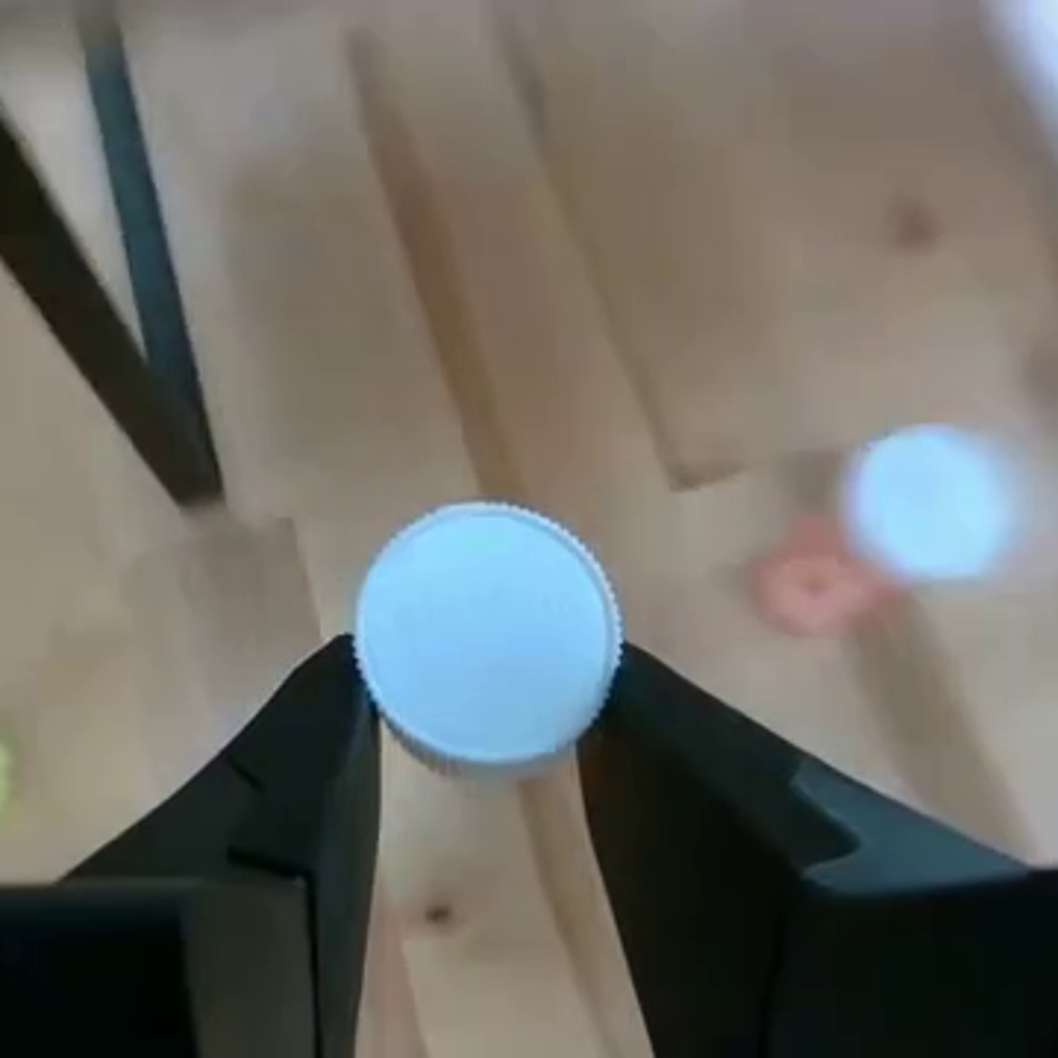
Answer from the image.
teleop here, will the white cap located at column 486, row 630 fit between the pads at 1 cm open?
nope
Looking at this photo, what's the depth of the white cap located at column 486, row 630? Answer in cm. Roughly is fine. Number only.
10
